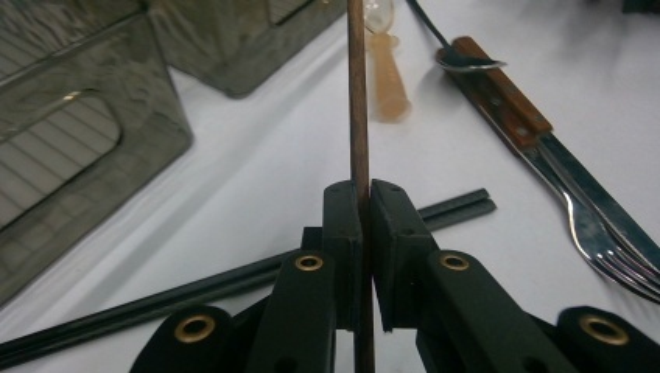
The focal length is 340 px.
How far away from the viewer does the thin brown chopstick at (357, 109) sit? (Unit: m)
0.107 m
Next, the distance between the thin brown chopstick at (357, 109) and the surface at (17, 146). (Unit: m)
0.114 m
i need the depth for the surface at (417, 261)
(Unit: m)
0.073 m
distance from camera to the surface at (379, 226)? (Unit: m)
0.087 m
Who is nearer to the camera, the surface at (533, 174) or the surface at (136, 47)?
The surface at (136, 47)
